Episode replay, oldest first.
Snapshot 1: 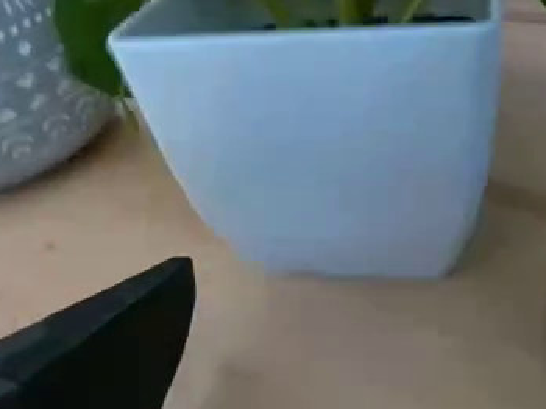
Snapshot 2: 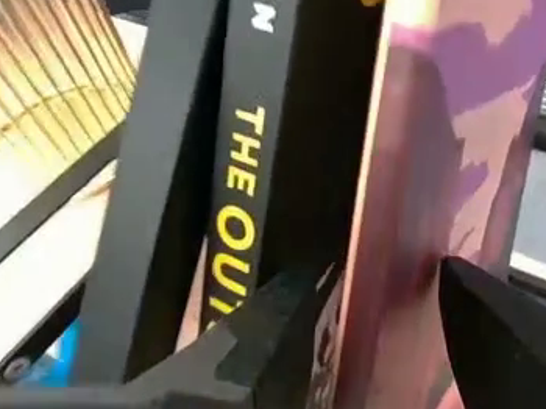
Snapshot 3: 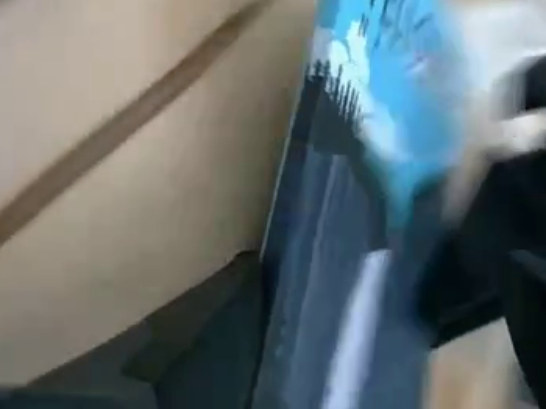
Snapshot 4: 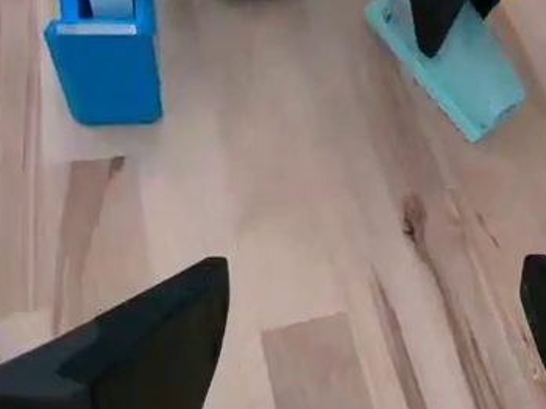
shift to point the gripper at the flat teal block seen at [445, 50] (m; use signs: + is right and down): [0.057, -0.028]
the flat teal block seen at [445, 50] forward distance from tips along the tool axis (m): 0.240
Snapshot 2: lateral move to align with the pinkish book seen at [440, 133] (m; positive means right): 0.008
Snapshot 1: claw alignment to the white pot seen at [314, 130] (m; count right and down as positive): [-0.015, -0.033]
